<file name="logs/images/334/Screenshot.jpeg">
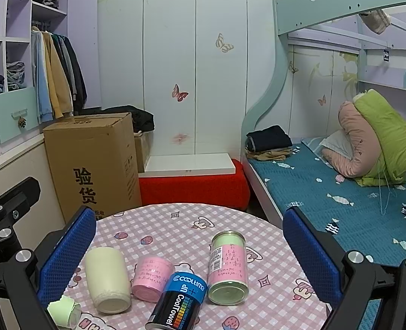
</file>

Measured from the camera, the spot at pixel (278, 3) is 1.36 metres away.
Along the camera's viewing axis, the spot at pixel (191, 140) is 1.84 metres out.
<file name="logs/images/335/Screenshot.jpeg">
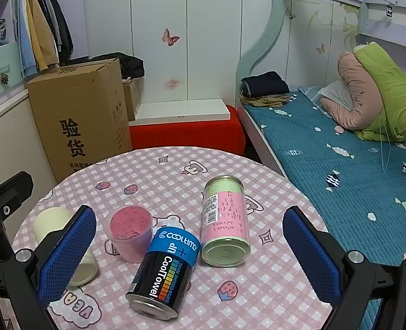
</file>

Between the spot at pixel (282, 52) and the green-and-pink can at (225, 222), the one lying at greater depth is the spot at pixel (282, 52).
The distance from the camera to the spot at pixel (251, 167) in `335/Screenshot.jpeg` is 0.51 metres.
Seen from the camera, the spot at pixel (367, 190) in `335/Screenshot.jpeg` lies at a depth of 0.81 metres.
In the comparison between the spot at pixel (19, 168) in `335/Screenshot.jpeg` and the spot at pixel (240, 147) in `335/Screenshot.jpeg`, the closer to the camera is the spot at pixel (19, 168) in `335/Screenshot.jpeg`.
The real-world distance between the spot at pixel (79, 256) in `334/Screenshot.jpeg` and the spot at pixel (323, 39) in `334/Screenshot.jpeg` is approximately 2.07 metres.
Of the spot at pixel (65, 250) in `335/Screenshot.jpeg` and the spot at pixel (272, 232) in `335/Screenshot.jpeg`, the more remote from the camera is the spot at pixel (272, 232) in `335/Screenshot.jpeg`.
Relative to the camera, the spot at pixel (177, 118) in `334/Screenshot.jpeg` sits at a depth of 1.76 metres.
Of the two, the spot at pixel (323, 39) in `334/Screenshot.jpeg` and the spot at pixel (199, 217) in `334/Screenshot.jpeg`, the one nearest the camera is the spot at pixel (199, 217) in `334/Screenshot.jpeg`.
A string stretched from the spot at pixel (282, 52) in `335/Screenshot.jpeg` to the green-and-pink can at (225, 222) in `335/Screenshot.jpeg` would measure 1.68 metres.
